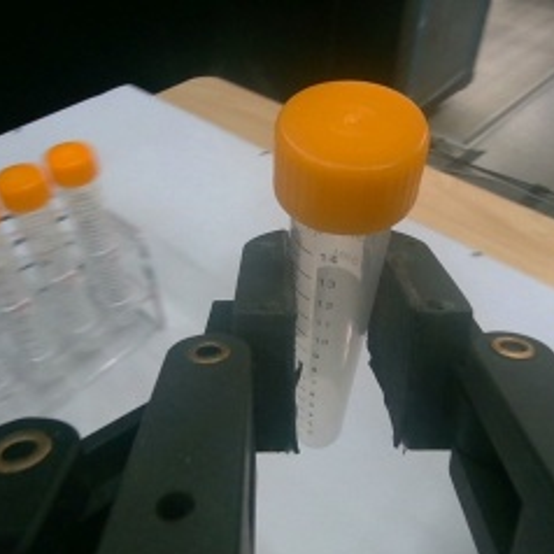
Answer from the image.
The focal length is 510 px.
Prompt: I need the width of the orange screw cap @ (19, 180). Answer in inches.
Response: 0.7 inches

Prompt: I'd like the distance from the camera to the orange-capped tube @ (352, 129). Answer in inches.
Response: 2.5 inches

